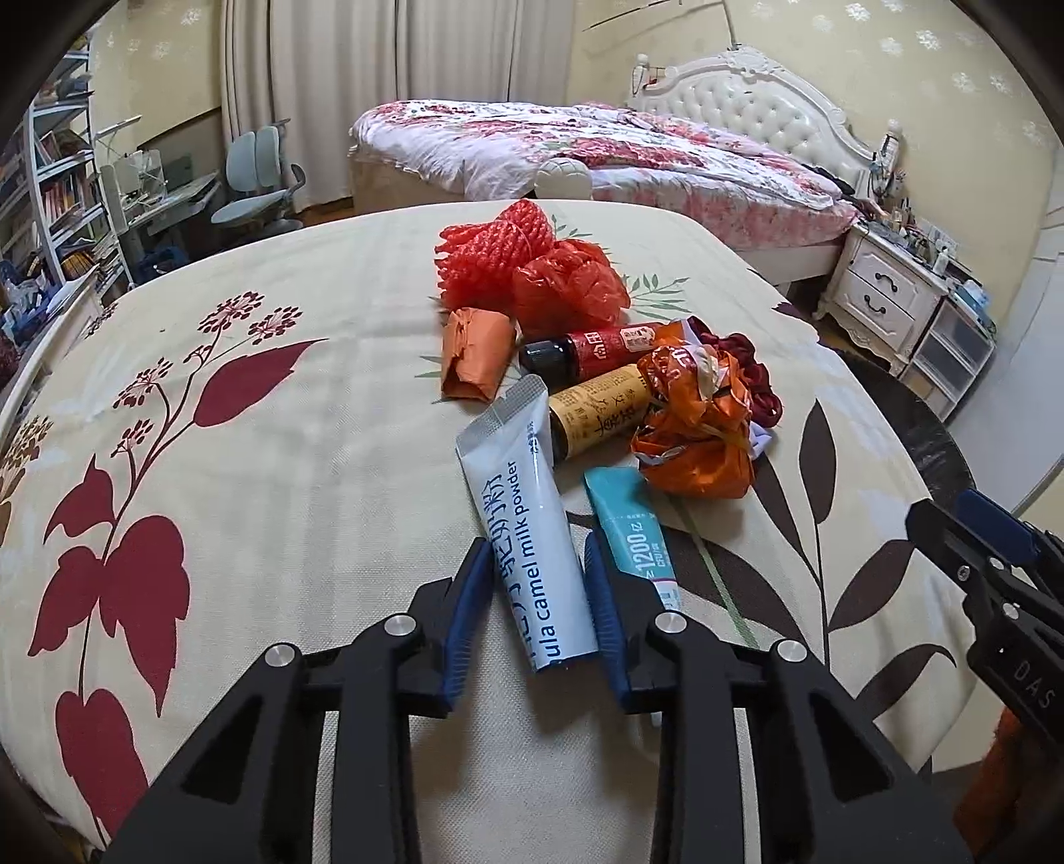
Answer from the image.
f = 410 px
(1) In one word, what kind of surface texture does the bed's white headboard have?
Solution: Tufted
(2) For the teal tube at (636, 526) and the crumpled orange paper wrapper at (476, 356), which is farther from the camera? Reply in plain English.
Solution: It's the crumpled orange paper wrapper.
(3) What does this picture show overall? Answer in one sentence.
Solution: A black two-jawed gripper is positioned around a white milk powder sachet on a cloth-covered surface with other small packets, bottles and crumpled wrappers, in a bedroom with a bed, a desk chair and shelves behind.
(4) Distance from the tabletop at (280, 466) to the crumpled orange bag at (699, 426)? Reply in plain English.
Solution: Just about 16.0 cm.
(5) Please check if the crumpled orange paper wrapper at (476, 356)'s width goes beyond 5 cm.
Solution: No.
